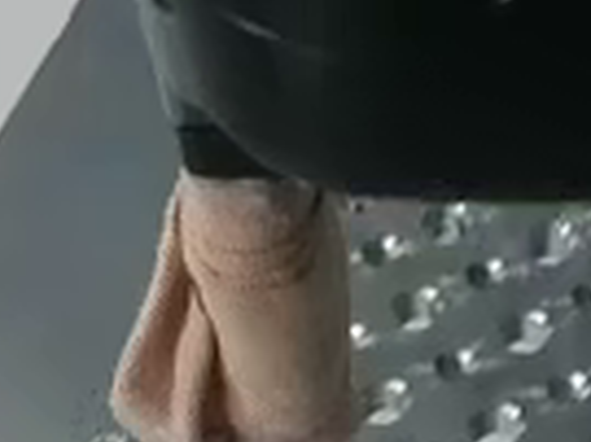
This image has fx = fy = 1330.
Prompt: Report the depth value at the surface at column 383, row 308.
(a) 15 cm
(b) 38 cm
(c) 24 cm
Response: (c) 24 cm

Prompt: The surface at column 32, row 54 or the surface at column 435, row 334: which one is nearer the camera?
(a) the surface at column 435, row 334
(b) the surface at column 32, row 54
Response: (a) the surface at column 435, row 334

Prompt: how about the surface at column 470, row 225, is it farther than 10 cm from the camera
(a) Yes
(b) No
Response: (a) Yes

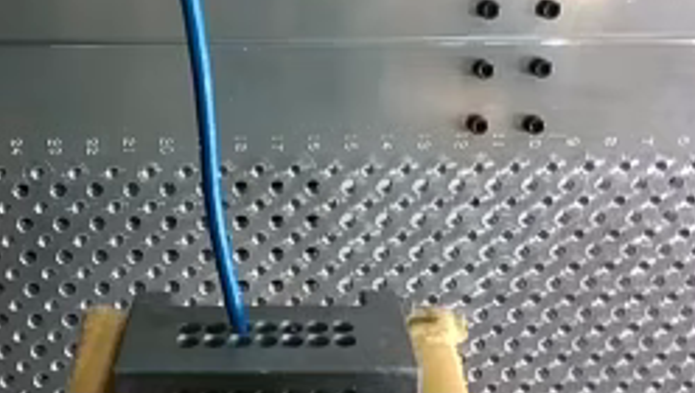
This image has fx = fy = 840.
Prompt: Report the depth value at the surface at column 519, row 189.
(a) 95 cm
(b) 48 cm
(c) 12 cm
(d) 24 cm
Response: (b) 48 cm

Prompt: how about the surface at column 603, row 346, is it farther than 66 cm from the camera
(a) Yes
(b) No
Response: (b) No

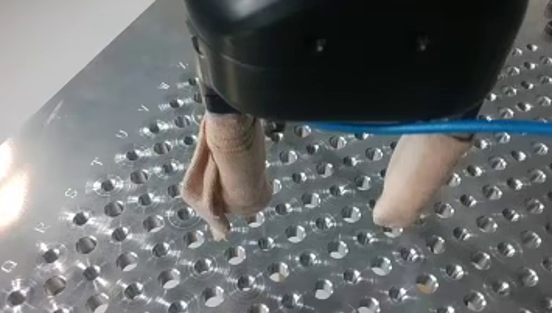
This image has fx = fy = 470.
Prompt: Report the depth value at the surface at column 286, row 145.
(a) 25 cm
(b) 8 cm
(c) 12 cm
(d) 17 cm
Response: (a) 25 cm

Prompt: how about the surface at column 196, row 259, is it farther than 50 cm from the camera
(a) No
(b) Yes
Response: (a) No

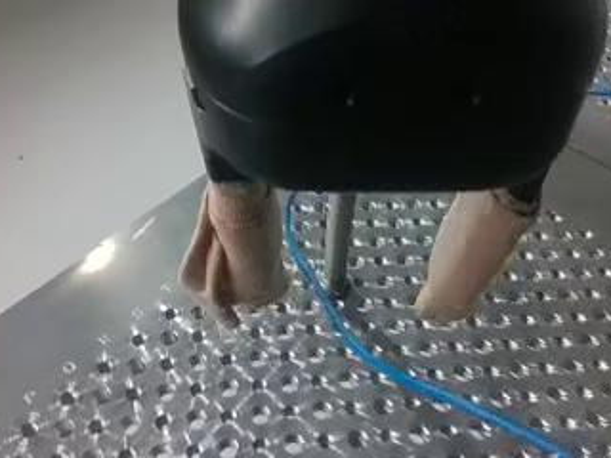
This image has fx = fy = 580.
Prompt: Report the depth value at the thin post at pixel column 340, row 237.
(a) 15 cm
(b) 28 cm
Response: (b) 28 cm

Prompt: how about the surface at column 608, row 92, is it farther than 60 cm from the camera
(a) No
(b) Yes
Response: (a) No

